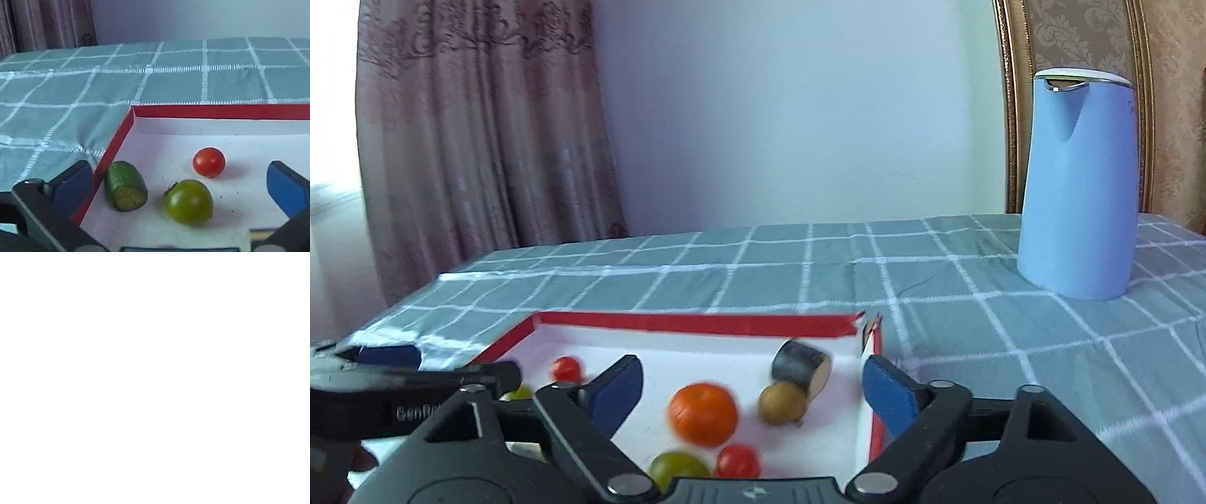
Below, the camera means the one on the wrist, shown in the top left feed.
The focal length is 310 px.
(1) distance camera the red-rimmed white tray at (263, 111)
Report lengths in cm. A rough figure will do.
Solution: 30 centimetres
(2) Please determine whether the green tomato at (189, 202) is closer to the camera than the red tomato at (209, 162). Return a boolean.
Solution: true
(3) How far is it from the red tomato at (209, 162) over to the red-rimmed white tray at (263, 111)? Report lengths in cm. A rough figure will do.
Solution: 9 centimetres
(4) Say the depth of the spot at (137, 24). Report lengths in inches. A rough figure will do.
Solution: 49 inches
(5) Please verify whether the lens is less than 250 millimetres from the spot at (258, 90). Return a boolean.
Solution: false
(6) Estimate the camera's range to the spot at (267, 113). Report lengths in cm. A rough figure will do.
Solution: 30 centimetres
